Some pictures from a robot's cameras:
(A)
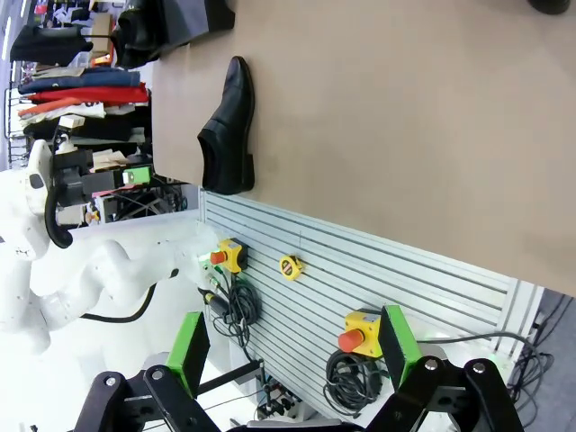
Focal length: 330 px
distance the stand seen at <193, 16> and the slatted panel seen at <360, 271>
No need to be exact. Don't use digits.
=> Sixty-six centimetres
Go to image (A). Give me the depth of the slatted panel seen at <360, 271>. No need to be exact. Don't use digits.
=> Sixty-six centimetres
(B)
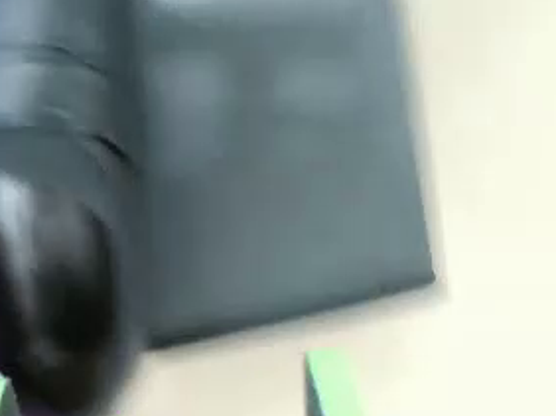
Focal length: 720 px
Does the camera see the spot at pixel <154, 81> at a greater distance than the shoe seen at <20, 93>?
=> Yes
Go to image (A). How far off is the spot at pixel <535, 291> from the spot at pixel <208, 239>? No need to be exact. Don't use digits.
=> Ninety-two centimetres
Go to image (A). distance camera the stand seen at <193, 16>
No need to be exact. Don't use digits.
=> Fifty-nine centimetres
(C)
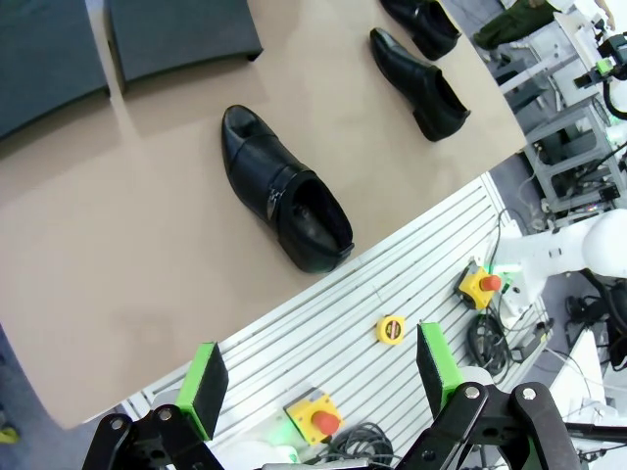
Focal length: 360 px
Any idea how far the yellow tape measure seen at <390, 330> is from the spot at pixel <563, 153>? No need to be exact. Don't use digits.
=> Two hundred forty-nine centimetres
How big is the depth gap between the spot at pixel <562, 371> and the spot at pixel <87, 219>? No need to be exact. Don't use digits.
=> Thirty-nine centimetres
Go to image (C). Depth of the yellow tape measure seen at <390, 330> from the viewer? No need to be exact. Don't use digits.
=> Seventy centimetres
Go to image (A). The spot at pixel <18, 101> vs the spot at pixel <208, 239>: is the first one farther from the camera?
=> Yes
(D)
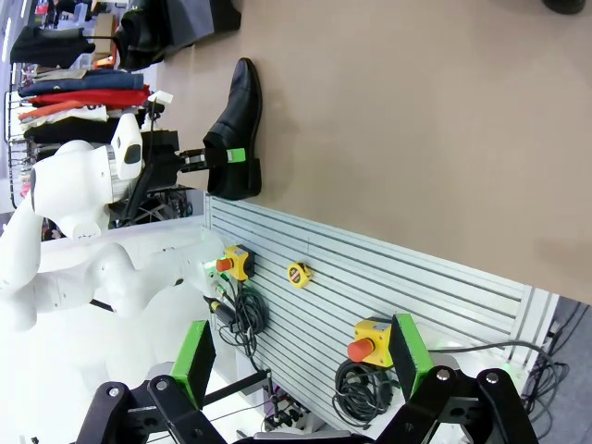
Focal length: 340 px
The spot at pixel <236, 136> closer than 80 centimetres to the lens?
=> Yes
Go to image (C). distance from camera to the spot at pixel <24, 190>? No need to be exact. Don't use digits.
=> Thirty-seven centimetres
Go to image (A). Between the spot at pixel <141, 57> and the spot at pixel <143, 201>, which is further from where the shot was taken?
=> The spot at pixel <143, 201>
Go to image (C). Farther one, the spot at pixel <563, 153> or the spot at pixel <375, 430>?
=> The spot at pixel <563, 153>
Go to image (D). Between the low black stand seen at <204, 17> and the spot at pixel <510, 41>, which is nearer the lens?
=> The spot at pixel <510, 41>
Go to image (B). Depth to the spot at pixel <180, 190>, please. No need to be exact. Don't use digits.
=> Twenty-nine centimetres
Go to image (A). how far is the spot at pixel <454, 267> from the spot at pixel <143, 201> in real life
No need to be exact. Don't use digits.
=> Three hundred seventy-three centimetres
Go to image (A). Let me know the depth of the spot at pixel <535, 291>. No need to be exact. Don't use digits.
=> Thirty-nine centimetres
